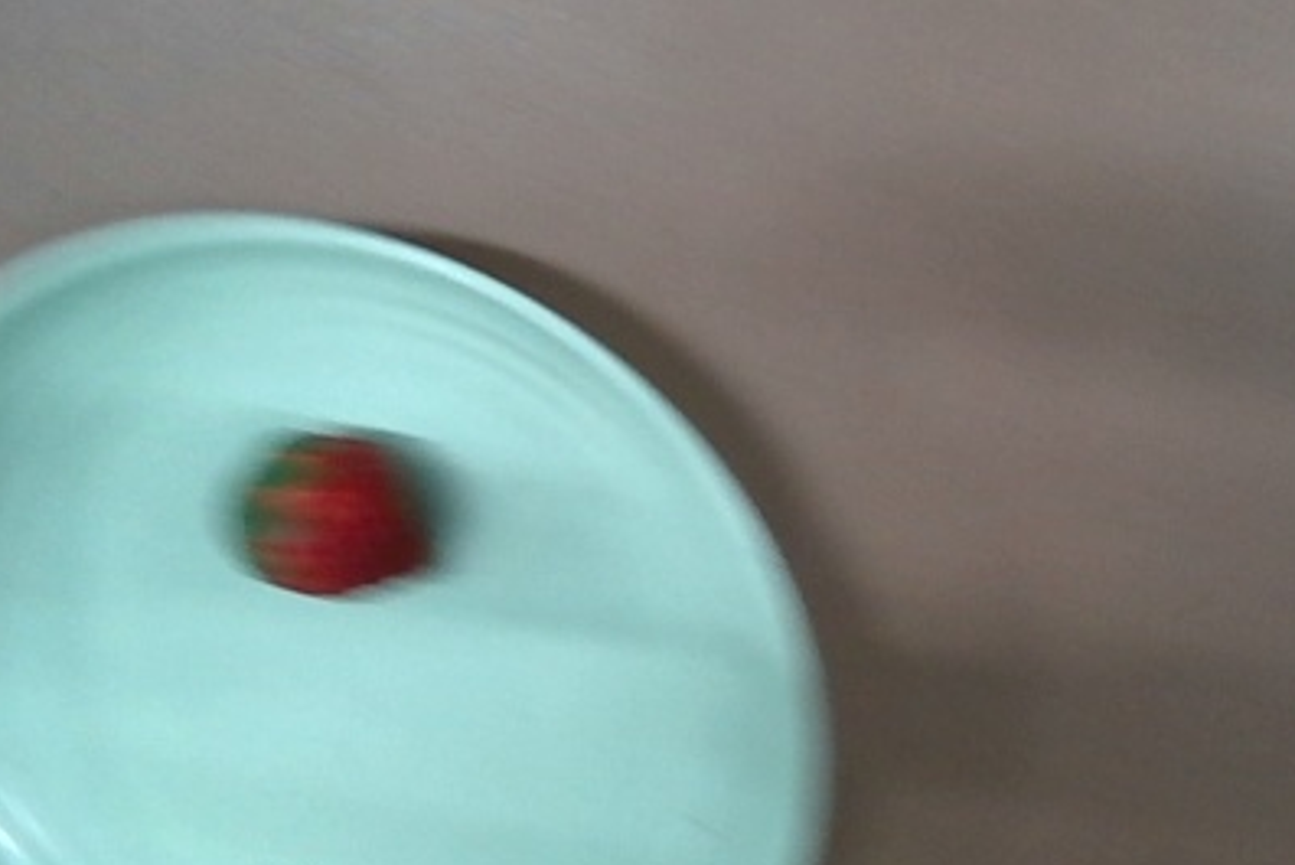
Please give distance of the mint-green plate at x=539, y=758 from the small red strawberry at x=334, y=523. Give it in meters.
0.068
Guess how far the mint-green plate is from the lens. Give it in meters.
0.264
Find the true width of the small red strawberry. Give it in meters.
0.031
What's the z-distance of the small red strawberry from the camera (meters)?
0.232
